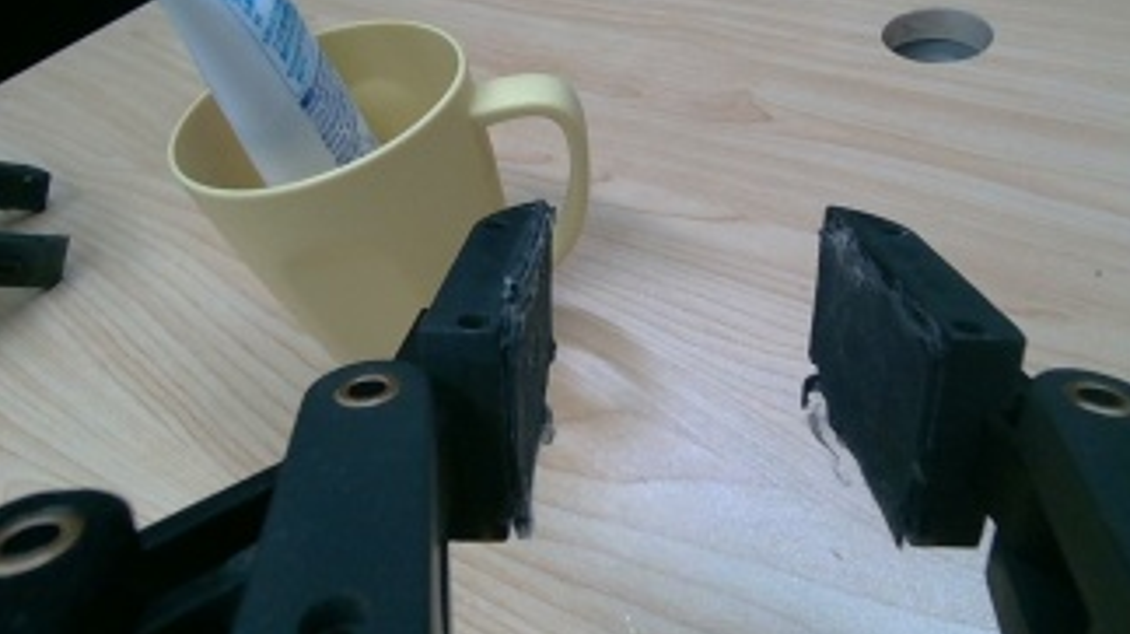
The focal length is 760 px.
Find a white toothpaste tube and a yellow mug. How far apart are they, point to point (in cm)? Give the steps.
White toothpaste tube: pixel (281, 92), depth ≈ 19.1 cm
Yellow mug: pixel (348, 236), depth ≈ 20.1 cm
Difference across the image ≈ 3.8 cm
Depth difference = 20.1 - 19.1 = 1.0 cm
Distance = sqrt(difference across the image^2 + depth difference^2) = sqrt(3.8^2 + 1.0^2) = 3.9 cm
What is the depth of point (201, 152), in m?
0.223
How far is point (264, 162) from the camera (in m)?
0.200
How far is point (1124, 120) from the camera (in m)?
0.298
